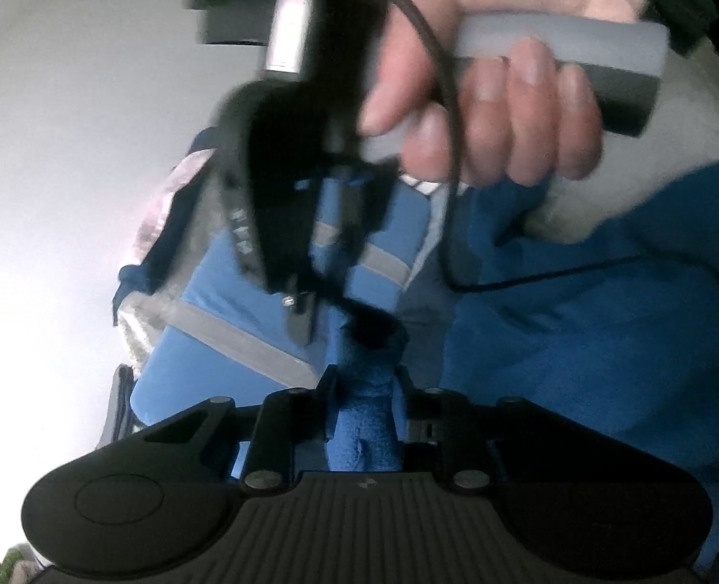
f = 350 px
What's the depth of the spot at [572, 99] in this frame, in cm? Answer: about 8.4 cm
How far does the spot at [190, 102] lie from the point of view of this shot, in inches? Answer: about 34.9 in
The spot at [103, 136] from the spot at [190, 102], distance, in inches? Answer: about 11.5 in
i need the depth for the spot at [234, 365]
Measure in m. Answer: about 0.499 m
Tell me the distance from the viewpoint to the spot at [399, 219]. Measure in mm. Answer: about 641 mm
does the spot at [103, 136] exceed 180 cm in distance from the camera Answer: no
